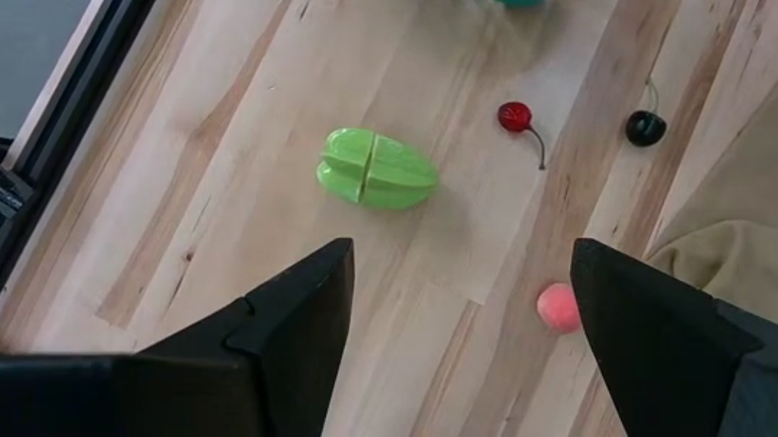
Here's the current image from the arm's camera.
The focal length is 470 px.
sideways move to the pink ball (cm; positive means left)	-7.2
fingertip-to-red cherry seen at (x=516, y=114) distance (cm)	23.0
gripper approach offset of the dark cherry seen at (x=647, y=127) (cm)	21.6
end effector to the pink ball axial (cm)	16.1
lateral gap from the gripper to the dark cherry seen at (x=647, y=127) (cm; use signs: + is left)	-13.8
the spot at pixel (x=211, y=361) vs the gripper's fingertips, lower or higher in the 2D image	lower
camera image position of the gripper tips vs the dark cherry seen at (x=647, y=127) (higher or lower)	lower
